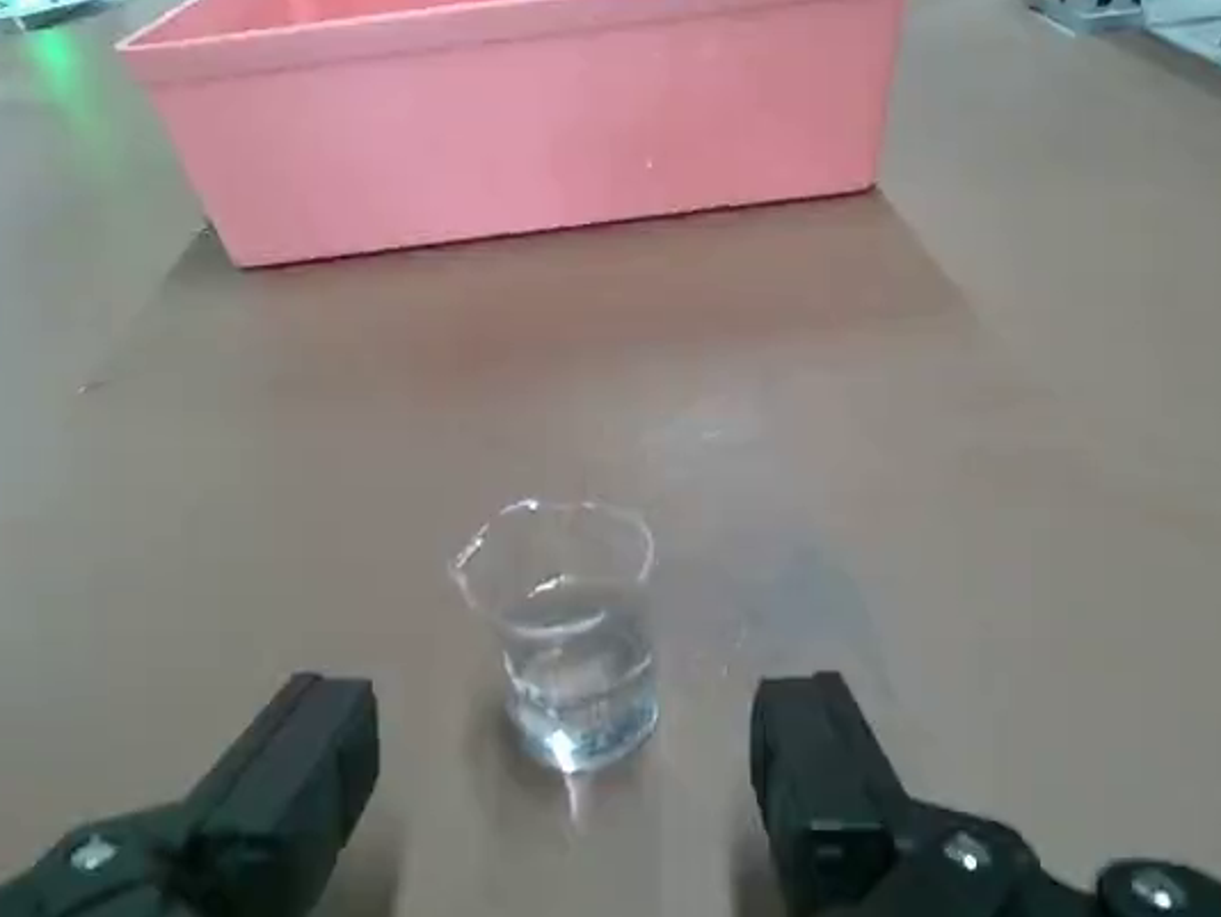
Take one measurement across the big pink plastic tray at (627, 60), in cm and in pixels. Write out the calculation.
Physical span ≈ 30.2 cm
Opposite edges: (163, 119), (900, 26)
Span in pixels = sqrt((900 - 163)^2 + (119 - 26)^2) = 743 px
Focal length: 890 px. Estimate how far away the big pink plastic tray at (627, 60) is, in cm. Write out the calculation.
Depth = focal length * physical span / span in pixels = 890 * 30.2 / 743 = 36.2 cm
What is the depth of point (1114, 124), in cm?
44.4
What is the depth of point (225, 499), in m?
0.28
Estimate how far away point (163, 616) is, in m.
0.24
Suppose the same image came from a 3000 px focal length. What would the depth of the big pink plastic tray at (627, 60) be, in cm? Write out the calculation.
Depth = focal length * physical span / span in pixels = 3000 * 30.2 / 743 = 121.9 cm
